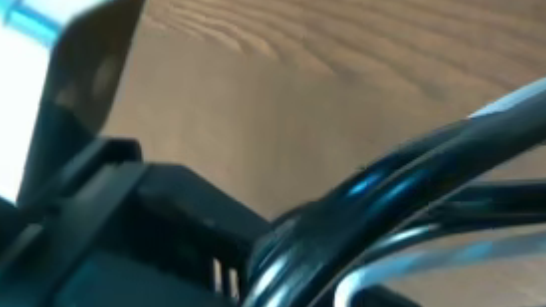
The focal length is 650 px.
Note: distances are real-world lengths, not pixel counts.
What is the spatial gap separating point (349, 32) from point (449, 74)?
97 millimetres

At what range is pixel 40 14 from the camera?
0.104 meters

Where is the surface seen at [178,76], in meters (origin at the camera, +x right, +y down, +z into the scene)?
(-0.100, -0.081, 0.675)

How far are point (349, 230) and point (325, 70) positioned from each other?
15.24 inches

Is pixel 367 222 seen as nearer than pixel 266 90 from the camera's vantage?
Yes

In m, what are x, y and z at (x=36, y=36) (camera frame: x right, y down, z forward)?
(-0.039, -0.019, 0.103)

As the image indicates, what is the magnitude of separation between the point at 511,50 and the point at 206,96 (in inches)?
13.22

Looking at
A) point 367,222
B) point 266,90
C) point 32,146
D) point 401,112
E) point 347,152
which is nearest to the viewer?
point 367,222

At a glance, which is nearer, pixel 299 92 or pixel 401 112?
pixel 401 112

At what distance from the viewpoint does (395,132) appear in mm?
408

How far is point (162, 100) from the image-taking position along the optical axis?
27.79 inches

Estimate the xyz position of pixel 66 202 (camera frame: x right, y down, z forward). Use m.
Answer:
(-0.054, 0.013, 0.165)

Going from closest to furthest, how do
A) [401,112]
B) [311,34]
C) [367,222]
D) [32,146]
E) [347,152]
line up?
[367,222]
[32,146]
[401,112]
[347,152]
[311,34]

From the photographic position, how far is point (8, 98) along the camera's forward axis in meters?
0.109

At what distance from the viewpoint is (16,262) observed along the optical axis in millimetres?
142

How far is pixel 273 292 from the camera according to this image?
0.091 m

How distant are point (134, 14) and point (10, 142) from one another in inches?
1.57

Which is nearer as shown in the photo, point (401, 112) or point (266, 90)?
point (401, 112)

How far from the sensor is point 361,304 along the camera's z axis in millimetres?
156

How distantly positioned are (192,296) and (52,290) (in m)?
0.029

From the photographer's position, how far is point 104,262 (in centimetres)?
14.2

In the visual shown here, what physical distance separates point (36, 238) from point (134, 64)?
65.7cm

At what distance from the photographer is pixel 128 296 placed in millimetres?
135
